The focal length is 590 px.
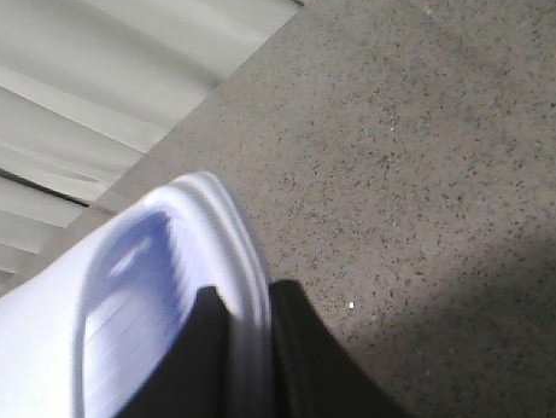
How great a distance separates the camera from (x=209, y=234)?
120mm

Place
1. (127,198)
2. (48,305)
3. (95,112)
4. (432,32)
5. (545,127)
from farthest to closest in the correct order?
(127,198) > (95,112) > (432,32) > (545,127) > (48,305)

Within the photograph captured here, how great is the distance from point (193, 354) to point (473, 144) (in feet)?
1.067

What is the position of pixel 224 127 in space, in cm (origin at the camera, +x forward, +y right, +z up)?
(70.7, -6.4, 9.9)

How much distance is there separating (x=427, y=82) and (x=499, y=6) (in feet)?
0.224

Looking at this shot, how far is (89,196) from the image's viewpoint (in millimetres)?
1075

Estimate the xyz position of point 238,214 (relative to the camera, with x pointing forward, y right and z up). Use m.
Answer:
(0.126, -0.009, -0.001)

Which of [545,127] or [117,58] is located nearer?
[545,127]

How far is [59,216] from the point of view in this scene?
1.150 metres

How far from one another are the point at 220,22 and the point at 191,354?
0.642m

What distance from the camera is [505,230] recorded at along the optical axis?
0.338 m

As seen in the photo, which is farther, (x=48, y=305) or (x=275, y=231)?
(x=275, y=231)

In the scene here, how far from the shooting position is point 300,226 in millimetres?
504

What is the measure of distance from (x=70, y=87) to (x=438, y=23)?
1.689 ft

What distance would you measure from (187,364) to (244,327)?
0.046 feet

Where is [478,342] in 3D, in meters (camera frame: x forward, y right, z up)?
(0.329, 0.107, -0.071)

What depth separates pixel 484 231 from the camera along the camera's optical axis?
0.349 metres

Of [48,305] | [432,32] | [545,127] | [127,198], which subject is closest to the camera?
[48,305]

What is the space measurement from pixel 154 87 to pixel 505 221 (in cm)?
56.2

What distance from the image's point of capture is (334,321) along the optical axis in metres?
0.428

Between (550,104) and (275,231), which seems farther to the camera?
(275,231)

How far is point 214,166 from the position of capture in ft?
2.280

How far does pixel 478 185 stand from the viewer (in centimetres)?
36.3
